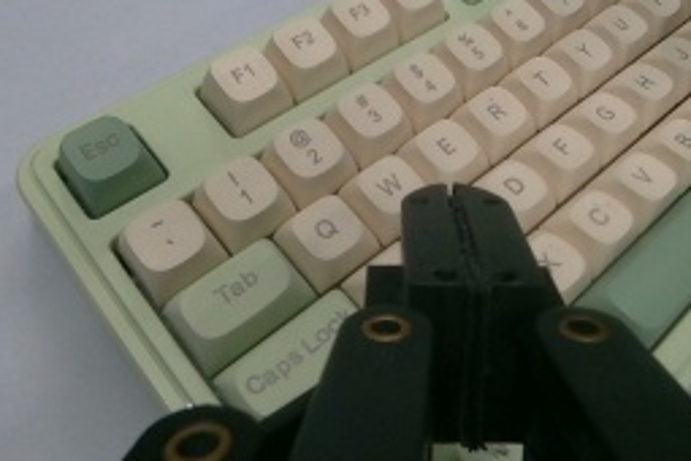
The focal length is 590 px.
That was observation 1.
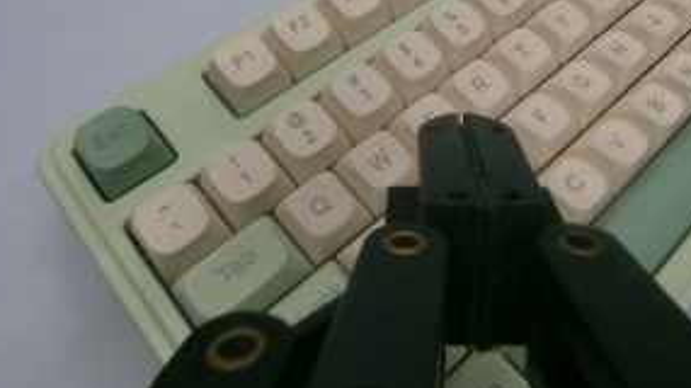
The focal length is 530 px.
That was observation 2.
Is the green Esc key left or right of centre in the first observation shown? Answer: left
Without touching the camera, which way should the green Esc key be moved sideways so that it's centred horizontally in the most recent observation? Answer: right
